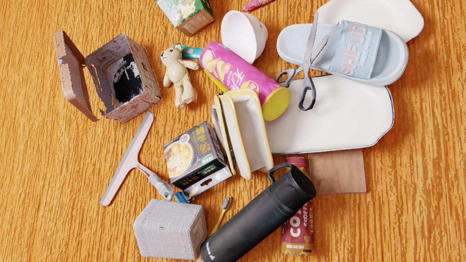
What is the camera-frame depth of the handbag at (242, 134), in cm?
65.6
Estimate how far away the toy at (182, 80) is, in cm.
75.9
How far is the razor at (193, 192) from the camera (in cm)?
71.0
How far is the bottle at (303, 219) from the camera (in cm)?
61.8
